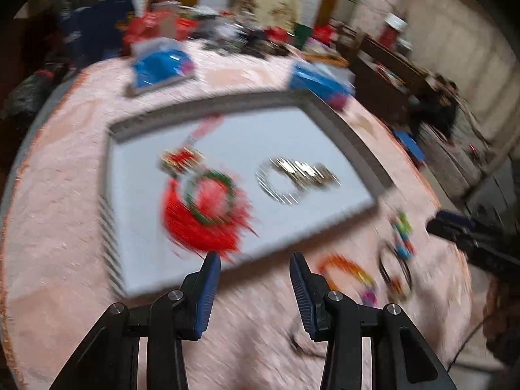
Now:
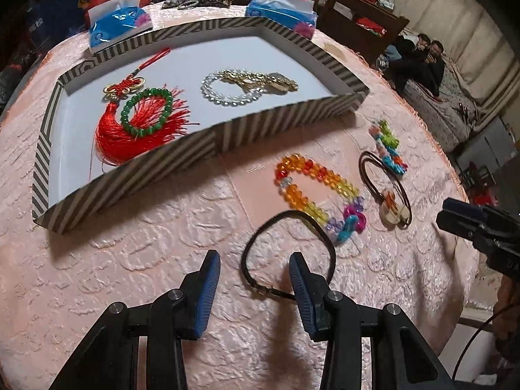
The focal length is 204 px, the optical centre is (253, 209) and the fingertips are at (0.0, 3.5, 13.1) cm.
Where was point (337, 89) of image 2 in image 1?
[373, 187]
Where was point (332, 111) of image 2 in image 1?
[365, 209]
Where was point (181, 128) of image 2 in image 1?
[247, 223]
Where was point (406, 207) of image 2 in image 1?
[408, 286]
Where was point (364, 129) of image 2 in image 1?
[385, 217]
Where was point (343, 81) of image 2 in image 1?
[378, 178]
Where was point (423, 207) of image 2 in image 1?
[423, 281]
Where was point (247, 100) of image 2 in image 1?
[299, 198]
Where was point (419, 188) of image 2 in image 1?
[422, 265]
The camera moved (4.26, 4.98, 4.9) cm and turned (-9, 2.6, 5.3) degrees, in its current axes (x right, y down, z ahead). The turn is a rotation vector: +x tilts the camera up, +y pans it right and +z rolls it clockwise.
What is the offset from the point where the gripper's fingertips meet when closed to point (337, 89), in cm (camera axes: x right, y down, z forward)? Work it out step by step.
In image 1: (373, 187)
Lens distortion: too large to triangulate
Depth: about 20.3 cm
Right of the camera: about 10.3 cm
Down from the camera: about -14.7 cm
Offset = (right, down, depth) - fingertips = (10.3, -14.7, 20.3) - (0.0, 3.5, 13.1) = (10.3, -18.2, 7.2) cm
Would closing now pinch that exact spot? no
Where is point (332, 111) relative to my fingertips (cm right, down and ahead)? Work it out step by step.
In image 1: (365, 209)
Lens distortion: too large to triangulate
Depth: about 17.4 cm
Right of the camera: about 7.8 cm
Down from the camera: about -9.8 cm
Offset = (right, down, depth) - fingertips = (7.8, -9.8, 17.4) - (0.0, 3.5, 13.1) = (7.8, -13.3, 4.3) cm
Would closing now pinch that exact spot? no
